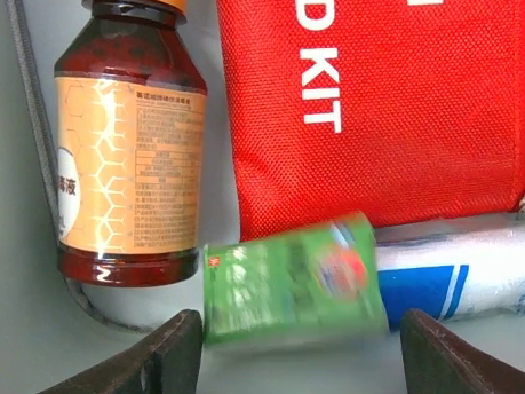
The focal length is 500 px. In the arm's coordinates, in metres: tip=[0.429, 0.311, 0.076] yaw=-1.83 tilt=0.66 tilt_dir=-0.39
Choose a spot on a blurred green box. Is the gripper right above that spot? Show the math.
Blurred green box: pixel (292, 280)
Spot straight below the gripper: (301, 317)
Error right in the picture ≈ -0.003 m
Error up in the picture ≈ 0.010 m
Picture right, in the arm's axes = (cos(yaw), sin(yaw)) = (cos(-1.83), sin(-1.83)) = (-0.256, -0.967)
Picture up, in the arm's axes = (-sin(yaw), cos(yaw)) = (0.967, -0.256)
Move = error right * picture right + error up * picture up = -0.003 * (-0.256, -0.967) + 0.010 * (0.967, -0.256) = (0.010, 0.000) m
New position = tip + move = (0.429, 0.311) + (0.010, 0.000) = (0.439, 0.311) m
Distance to move = sqrt(0.010^2 + 0.000^2) = 0.010 m
Lined up (within 0.02 m)? 0.010 < 0.02, so yes
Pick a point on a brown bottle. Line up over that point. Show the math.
Brown bottle: pixel (129, 156)
Spot straight below the gripper: (301, 317)
Error right in the picture ≈ -0.048 m
Error up in the picture ≈ 0.047 m
Picture right, in the arm's axes = (cos(yaw), sin(yaw)) = (cos(-1.83), sin(-1.83)) = (-0.256, -0.967)
Picture up, in the arm's axes = (-sin(yaw), cos(yaw)) = (0.967, -0.256)
Move = error right * picture right + error up * picture up = -0.048 * (-0.256, -0.967) + 0.047 * (0.967, -0.256) = (0.058, 0.034) m
New position = tip + move = (0.429, 0.311) + (0.058, 0.034) = (0.487, 0.345) m
Distance to move = sqrt(0.058^2 + 0.034^2) = 0.067 m
Lined up before the move (within 0.02 m)? 0.067 >= 0.02, so no
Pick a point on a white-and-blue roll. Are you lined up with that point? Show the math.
White-and-blue roll: pixel (464, 275)
Spot straight below the gripper: (301, 317)
Error right in the picture ≈ 0.058 m
Error up in the picture ≈ 0.007 m
Picture right, in the arm's axes = (cos(yaw), sin(yaw)) = (cos(-1.83), sin(-1.83)) = (-0.256, -0.967)
Picture up, in the arm's axes = (-sin(yaw), cos(yaw)) = (0.967, -0.256)
Move = error right * picture right + error up * picture up = 0.058 * (-0.256, -0.967) + 0.007 * (0.967, -0.256) = (-0.008, -0.058) m
New position = tip + move = (0.429, 0.311) + (-0.008, -0.058) = (0.421, 0.253) m
Distance to move = sqrt((-0.008)^2 + (-0.058)^2) = 0.059 m
Lined up (within 0.02 m)? 0.059 >= 0.02, so no
